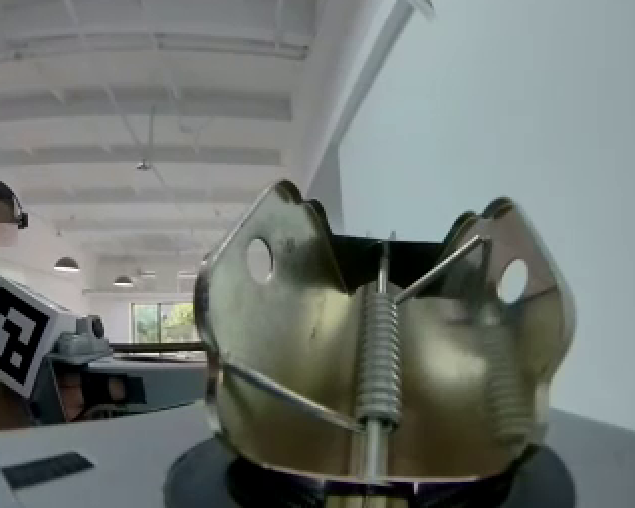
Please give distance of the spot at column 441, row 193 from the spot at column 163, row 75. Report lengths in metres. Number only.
3.36
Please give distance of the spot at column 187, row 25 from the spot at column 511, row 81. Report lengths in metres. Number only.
2.50
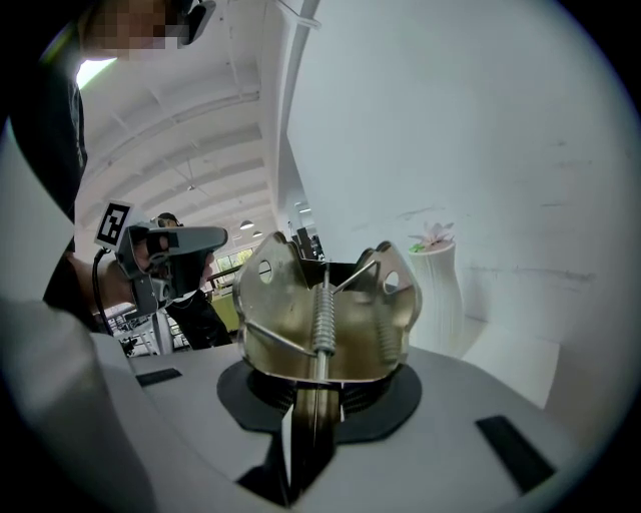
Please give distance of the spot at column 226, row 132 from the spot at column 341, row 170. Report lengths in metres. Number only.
3.28
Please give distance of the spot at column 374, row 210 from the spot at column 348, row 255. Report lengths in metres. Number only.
0.40
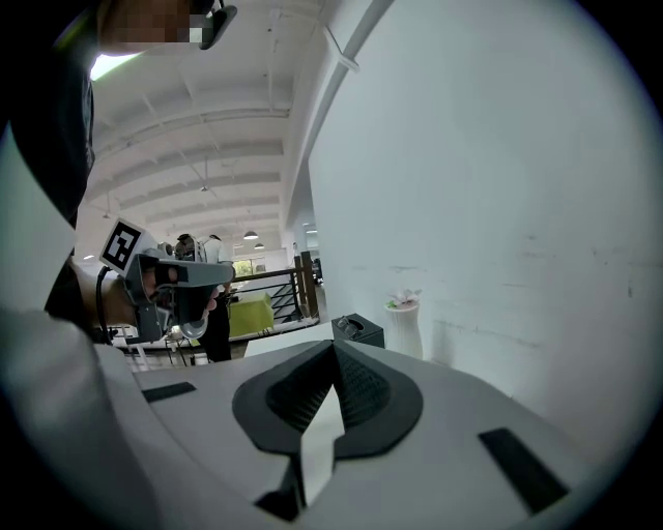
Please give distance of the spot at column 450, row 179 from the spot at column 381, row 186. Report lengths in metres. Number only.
0.27
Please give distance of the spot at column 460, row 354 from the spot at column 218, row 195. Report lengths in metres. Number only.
5.79
